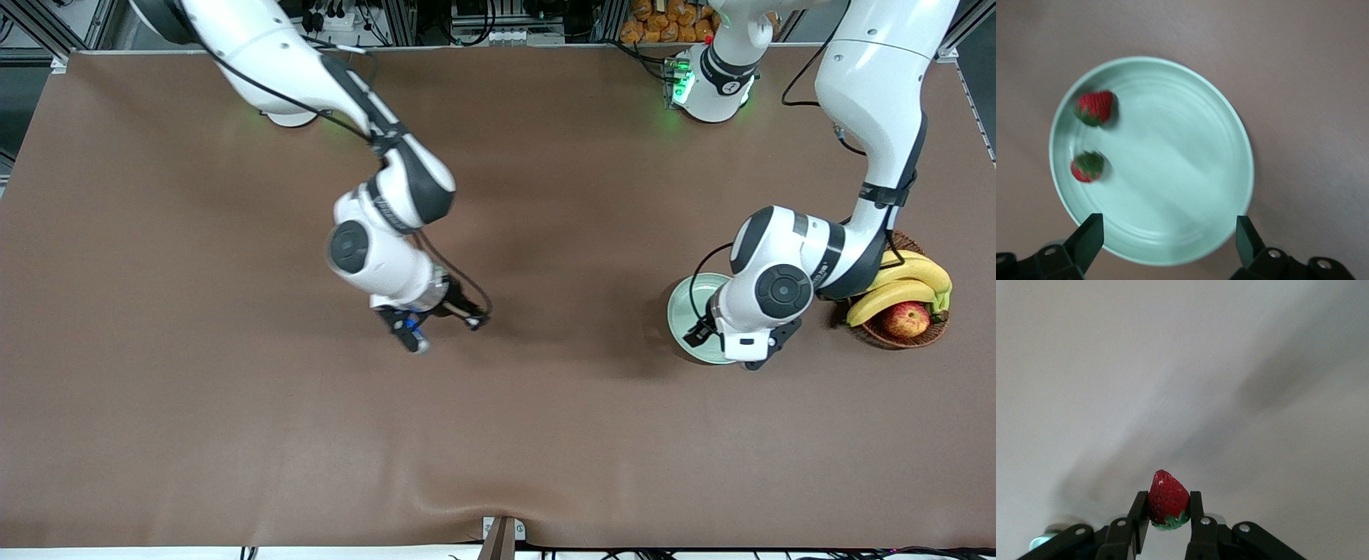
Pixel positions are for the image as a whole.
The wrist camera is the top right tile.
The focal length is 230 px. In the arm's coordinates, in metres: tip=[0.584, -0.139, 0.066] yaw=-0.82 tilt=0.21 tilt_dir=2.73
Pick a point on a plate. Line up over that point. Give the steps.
Plate: at (1171, 175)
Going straight down, the gripper lands at: (1186, 193)
Gap right in the image ≈ -0.016 m
Gap up in the image ≈ 0.018 m
Image right, in the arm's axes = (cos(yaw), sin(yaw)) = (cos(-0.82), sin(-0.82)) = (0.682, -0.731)
Image up, in the arm's axes = (-sin(yaw), cos(yaw)) = (0.731, 0.682)
Move = gap right × image right + gap up × image up = -0.016 × (0.682, -0.731) + 0.018 × (0.731, 0.682) = (0.002, 0.024) m
Goal = tip + move = (0.584, -0.139) + (0.002, 0.024) = (0.586, -0.115) m
Distance to move = √(0.002² + 0.024²) = 0.024 m
Lined up before moving (within 0.02 m)? 0.024 ≥ 0.02, so no
